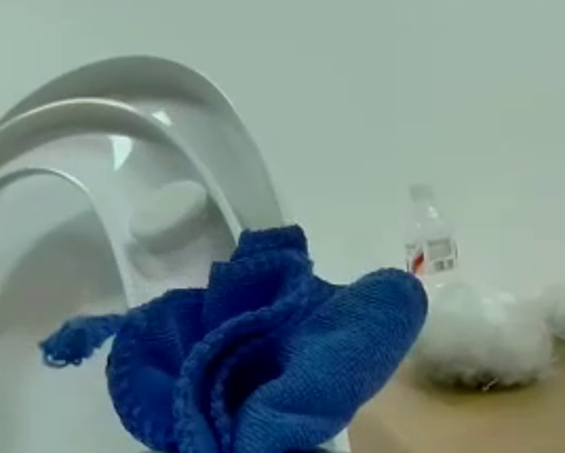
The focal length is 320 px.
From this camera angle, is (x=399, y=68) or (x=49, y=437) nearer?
(x=49, y=437)

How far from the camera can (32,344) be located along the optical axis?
201 millimetres

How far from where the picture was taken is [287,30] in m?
0.660

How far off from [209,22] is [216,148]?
0.611 metres

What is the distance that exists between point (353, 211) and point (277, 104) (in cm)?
25.3

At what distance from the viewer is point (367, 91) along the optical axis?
1.989ft

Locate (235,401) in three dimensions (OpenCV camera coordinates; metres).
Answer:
(-0.014, 0.053, 0.085)

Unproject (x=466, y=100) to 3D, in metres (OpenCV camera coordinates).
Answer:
(0.371, -0.260, 0.596)

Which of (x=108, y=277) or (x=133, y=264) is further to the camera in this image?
(x=108, y=277)

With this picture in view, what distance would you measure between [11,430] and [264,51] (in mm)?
740

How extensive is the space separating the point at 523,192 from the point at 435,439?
0.547 meters

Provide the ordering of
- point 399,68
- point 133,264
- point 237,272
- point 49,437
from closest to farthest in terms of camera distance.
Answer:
1. point 237,272
2. point 133,264
3. point 49,437
4. point 399,68

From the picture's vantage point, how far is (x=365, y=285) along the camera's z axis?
0.320ft

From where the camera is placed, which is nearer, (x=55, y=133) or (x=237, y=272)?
(x=237, y=272)

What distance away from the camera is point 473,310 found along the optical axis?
0.268 m

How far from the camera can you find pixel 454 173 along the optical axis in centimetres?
55.3

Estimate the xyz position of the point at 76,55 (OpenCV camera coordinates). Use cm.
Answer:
(-47.4, -43.0, 63.7)

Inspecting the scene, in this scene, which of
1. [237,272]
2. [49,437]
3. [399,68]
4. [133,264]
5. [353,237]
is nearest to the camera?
[237,272]

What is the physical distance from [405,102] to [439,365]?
0.501 metres

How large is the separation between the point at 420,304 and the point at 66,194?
0.285 m

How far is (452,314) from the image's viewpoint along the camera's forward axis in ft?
0.927

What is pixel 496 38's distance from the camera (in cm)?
66.3

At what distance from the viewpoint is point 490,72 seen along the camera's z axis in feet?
2.035
